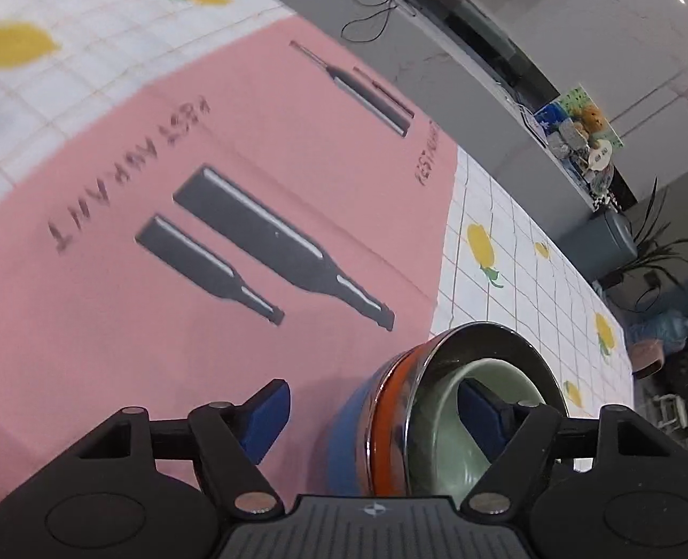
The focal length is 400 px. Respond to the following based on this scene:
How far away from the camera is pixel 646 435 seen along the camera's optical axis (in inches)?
2.65

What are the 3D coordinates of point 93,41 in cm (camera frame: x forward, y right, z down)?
(22.8, -20.3, -18.9)

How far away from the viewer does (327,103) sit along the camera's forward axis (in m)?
0.363

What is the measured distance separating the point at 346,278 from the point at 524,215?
0.390 metres

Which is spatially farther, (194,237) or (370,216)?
(370,216)

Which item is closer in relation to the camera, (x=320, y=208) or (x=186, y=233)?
(x=186, y=233)

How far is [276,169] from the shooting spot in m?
0.281

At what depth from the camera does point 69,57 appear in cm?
21.0

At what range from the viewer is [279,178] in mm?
279

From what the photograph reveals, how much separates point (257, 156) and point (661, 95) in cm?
183.1

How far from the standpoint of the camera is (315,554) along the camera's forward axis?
0.153 ft

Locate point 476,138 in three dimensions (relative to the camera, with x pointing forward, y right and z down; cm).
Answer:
(141.3, 50.3, -55.1)

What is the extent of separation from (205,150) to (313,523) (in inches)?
9.82

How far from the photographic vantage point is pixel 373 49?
126.9cm

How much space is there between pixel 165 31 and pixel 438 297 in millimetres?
340

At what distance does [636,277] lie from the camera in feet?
6.135

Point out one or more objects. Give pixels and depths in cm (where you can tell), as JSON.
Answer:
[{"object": "tabletop", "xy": [532, 282], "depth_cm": 45.6}, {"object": "pink placemat", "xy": [105, 309], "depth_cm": 16.8}, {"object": "green bowl", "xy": [442, 443]}]

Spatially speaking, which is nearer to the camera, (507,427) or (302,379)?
(507,427)
